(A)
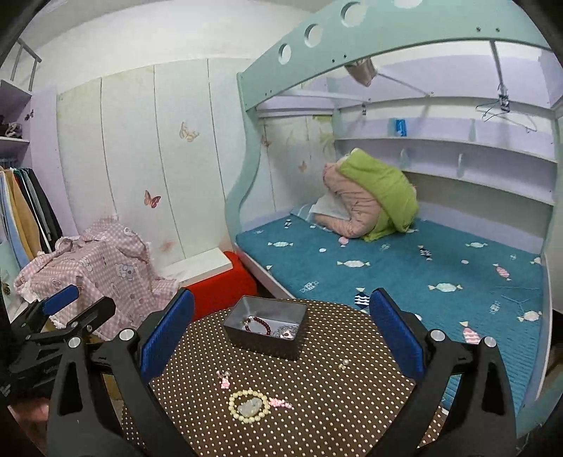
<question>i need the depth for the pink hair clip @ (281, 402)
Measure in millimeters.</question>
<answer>262</answer>
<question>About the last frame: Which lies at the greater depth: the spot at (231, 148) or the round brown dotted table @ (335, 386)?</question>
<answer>spot at (231, 148)</answer>
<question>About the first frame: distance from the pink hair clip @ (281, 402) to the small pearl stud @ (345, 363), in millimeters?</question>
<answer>131</answer>
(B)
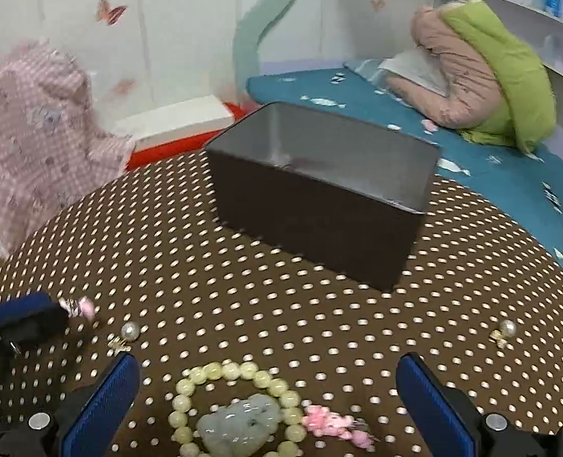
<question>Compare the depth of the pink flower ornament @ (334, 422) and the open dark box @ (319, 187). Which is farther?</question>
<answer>open dark box</answer>
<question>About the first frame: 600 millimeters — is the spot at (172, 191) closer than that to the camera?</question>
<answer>No.</answer>
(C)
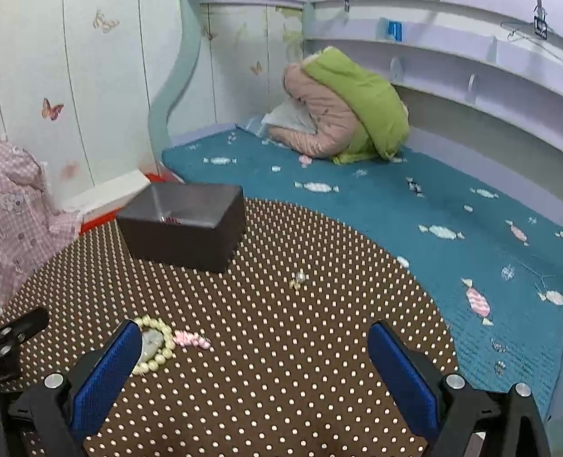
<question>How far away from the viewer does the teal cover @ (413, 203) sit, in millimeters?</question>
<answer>1007</answer>
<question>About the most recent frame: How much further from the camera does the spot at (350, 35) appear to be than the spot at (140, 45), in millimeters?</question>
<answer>360</answer>
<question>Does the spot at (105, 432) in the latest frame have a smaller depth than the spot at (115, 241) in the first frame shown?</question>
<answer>Yes.</answer>
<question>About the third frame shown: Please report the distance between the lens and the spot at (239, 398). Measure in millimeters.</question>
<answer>199</answer>
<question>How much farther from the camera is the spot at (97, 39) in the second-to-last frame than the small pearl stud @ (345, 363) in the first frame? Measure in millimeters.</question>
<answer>636</answer>
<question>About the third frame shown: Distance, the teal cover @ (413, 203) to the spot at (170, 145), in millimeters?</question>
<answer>1285</answer>
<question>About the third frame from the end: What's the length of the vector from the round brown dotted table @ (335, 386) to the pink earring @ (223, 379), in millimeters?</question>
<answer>194</answer>
